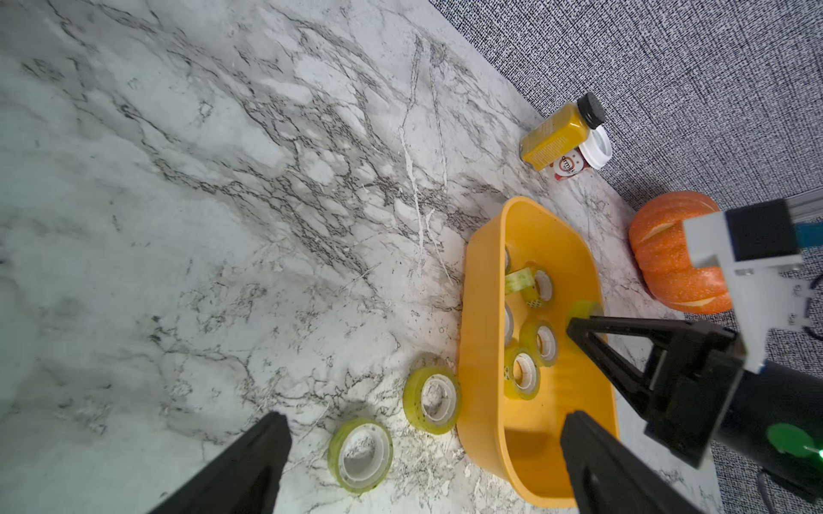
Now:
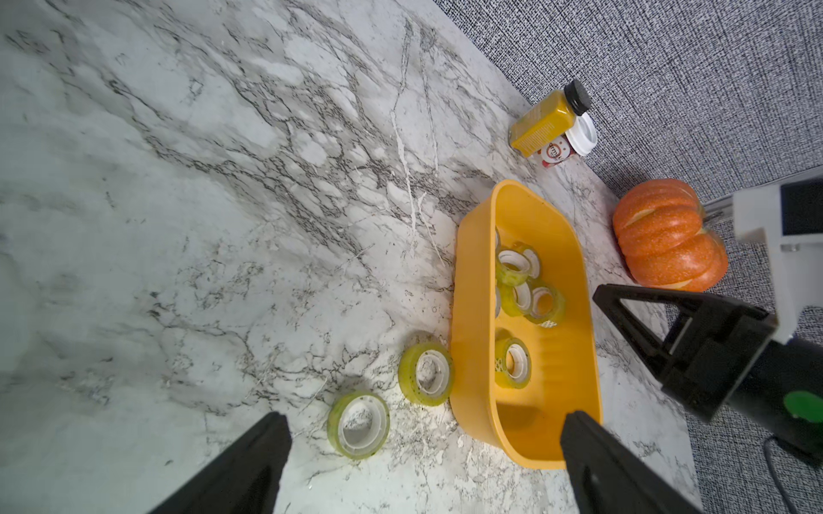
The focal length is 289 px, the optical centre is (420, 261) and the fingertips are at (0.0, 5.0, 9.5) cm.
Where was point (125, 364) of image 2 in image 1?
[123, 391]
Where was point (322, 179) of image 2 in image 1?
[329, 198]
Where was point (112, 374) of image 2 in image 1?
[110, 402]
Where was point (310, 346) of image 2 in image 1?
[312, 371]
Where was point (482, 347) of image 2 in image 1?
[491, 369]
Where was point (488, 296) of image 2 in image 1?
[498, 315]
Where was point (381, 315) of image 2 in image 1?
[386, 337]
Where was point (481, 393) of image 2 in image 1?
[489, 419]
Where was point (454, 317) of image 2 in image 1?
[462, 337]
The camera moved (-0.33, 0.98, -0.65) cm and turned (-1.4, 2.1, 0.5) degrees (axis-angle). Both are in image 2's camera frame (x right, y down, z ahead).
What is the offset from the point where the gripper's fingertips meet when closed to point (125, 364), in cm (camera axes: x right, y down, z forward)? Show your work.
Same point in image 1: (123, 391)
Lens distortion: small
Without the rotation = (123, 391) rotated by (1.4, -2.1, -0.5) degrees = (105, 390)
Disparity in y = 390 - 364 = 26 px
Pixels from centre = 390 - 261 = 129 px
Depth = (focal length * move down - pixels from centre * move ahead) / disparity = (289 * 0.98 - 129 * (-0.65)) / 26 = (283.22 - (-83.85)) / 26 = 367.07 / 26 = 14.1 cm
Right of the camera: about -14.5 cm
Down from the camera: about 4.7 cm
Offset = (right, down, depth) - fingertips = (-14.5, 4.7, 14.1) - (0.0, 5.0, 9.5) = (-14.5, -0.3, 4.6) cm
Between the fingers? no
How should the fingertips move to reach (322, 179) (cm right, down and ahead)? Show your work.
Same point in image 1: (329, 198)
Lens distortion: small, but non-square pixels can throw off triangulation
Depth by eye: about 23.9 cm
Right of the camera: about -8.1 cm
Down from the camera: about -6.4 cm
Offset = (right, down, depth) - fingertips = (-8.1, -6.4, 23.9) - (0.0, 5.0, 9.5) = (-8.1, -11.4, 14.4) cm
Between the fingers? no
